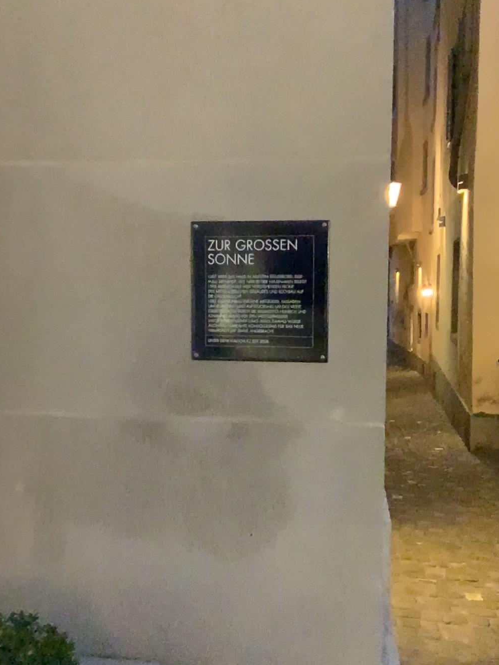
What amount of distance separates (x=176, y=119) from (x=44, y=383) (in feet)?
2.01

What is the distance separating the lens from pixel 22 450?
172cm

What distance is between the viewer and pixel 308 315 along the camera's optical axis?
1.58 m

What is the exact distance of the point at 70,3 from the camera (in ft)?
5.41

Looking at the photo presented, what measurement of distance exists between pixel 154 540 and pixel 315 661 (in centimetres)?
42

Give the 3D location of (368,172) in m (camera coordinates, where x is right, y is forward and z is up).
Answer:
(0.23, 1.58, 0.32)

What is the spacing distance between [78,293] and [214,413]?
14.9 inches

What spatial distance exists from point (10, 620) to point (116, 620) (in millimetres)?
264

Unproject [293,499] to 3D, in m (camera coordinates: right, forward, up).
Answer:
(0.09, 1.61, -0.34)

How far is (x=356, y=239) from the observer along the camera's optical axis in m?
1.57

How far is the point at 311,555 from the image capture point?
1606mm

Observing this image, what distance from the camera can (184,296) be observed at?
5.36 ft

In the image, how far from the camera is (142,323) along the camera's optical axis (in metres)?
1.65

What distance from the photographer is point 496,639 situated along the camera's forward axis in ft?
11.2

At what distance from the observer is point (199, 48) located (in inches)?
63.1

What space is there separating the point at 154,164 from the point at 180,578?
2.82 feet

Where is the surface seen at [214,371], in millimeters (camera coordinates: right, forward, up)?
(-72, 1631, -81)

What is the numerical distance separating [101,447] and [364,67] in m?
0.94
